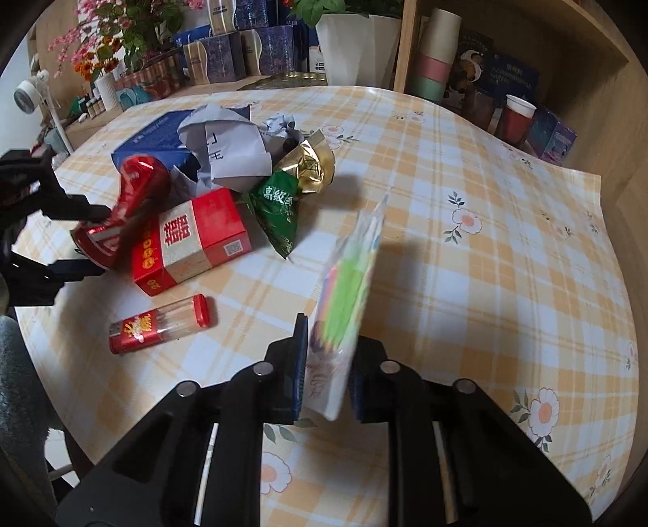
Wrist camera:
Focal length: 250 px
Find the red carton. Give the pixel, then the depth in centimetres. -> x=190, y=239, 15 cm
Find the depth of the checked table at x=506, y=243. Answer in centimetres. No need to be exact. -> Around 19 cm.
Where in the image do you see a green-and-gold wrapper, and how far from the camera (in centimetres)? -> x=292, y=194, 17 cm
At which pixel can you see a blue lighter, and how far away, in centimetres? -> Not in frame.
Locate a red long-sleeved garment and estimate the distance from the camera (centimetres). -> Not in this picture.
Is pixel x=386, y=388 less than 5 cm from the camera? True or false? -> False.
